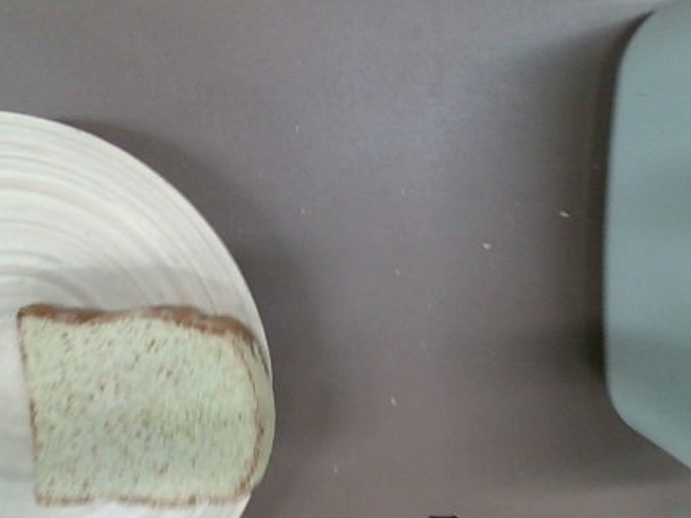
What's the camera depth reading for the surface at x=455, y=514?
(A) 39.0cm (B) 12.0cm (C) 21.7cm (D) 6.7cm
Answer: A
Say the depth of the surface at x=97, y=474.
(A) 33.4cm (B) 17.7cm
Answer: A
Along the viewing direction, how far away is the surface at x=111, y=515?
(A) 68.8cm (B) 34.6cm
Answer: B
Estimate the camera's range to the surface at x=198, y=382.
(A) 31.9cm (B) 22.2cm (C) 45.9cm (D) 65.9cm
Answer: A
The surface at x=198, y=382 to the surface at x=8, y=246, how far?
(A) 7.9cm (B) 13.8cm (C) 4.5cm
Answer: B
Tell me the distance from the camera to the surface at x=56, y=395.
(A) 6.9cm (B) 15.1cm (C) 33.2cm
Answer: C
